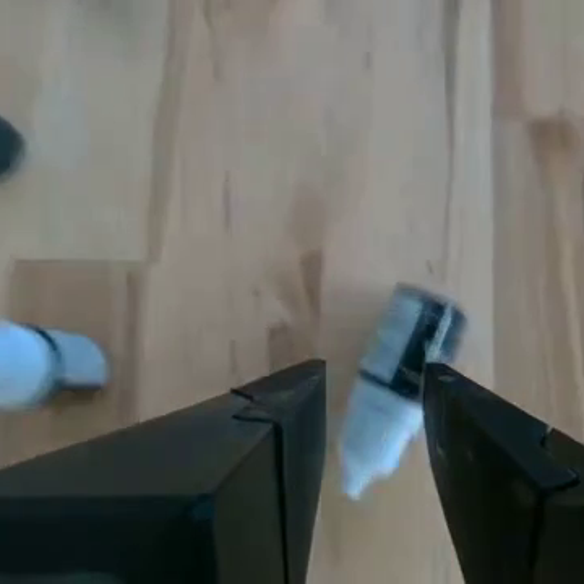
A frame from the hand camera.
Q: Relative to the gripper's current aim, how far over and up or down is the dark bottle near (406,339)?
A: Right: 0.006 m and up: 0.006 m.
